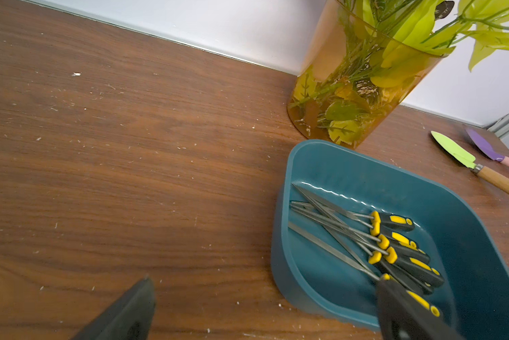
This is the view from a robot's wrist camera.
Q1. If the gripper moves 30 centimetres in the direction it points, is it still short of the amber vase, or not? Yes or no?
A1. No

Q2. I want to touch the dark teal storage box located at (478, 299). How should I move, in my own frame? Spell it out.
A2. Twenty-three centimetres to the right / fifteen centimetres down / nine centimetres forward

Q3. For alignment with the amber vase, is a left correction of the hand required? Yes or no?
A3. No

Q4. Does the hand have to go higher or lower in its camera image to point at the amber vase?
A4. Up

